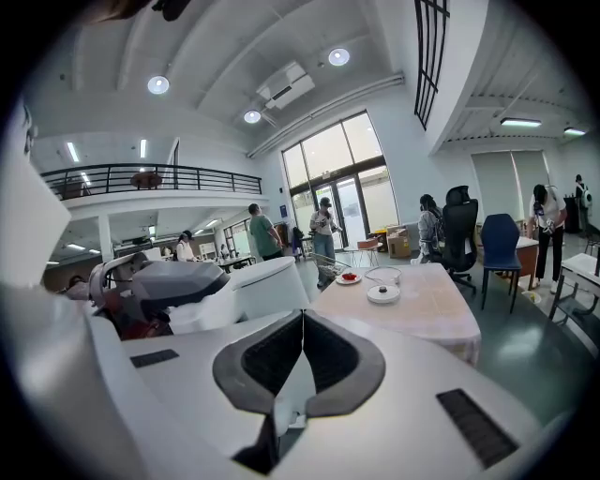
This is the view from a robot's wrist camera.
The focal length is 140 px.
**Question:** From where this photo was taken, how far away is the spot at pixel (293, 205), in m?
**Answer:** 5.433

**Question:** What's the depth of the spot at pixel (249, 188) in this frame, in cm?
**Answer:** 536.3

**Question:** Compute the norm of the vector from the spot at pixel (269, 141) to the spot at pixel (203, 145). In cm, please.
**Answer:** 239.6

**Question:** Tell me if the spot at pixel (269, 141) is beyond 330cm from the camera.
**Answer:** yes

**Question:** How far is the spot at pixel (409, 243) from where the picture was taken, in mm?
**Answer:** 2858

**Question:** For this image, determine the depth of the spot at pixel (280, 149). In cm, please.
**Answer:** 513.5

